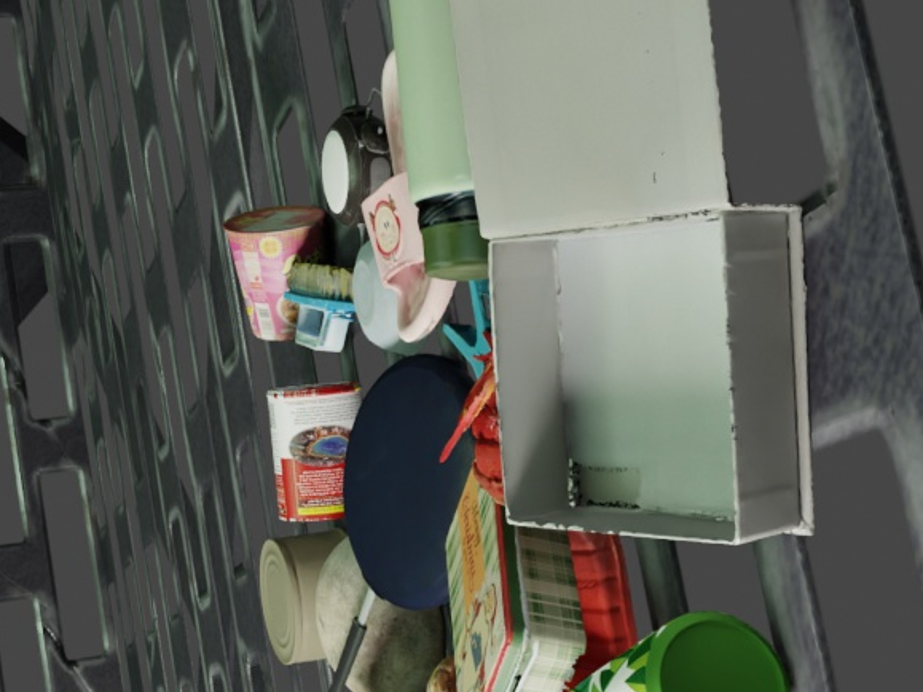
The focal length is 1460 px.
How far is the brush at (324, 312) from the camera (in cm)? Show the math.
Edge pixels: (319, 263), (319, 352)
Physical size parallel to the image plane ≈ 7.8 cm
Size in pixels = 352 − 263 = 89 px
Distance from the camera = focal length × physical size ÷ size in pixels = 1460 × 7.8 ÷ 89 = 128.0 cm
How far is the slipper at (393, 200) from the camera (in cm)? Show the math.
Edge pixels: (390, 52), (393, 344)
Physical size parallel to the image plane ≈ 21.7 cm
Size in pixels = √((393 − 390)² + (344 − 52)²) = 292 px
Distance from the camera = focal length × physical size ÷ size in pixels = 1460 × 21.7 ÷ 292 = 108.5 cm
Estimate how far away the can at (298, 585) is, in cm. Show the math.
Edge pixels: (308, 532), (284, 664)
Physical size parallel to the image plane ≈ 13.1 cm
Size in pixels = √((308 − 284)² + (664 − 532)²) = 134 px
Distance from the camera = focal length × physical size ÷ size in pixels = 1460 × 13.1 ÷ 134 = 142.7 cm
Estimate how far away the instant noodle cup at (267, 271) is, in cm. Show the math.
Edge pixels: (274, 207), (274, 342)
Physical size parallel to the image plane ≈ 12.8 cm
Size in pixels = 342 − 207 = 135 px
Distance from the camera = focal length × physical size ÷ size in pixels = 1460 × 12.8 ÷ 135 = 138.4 cm
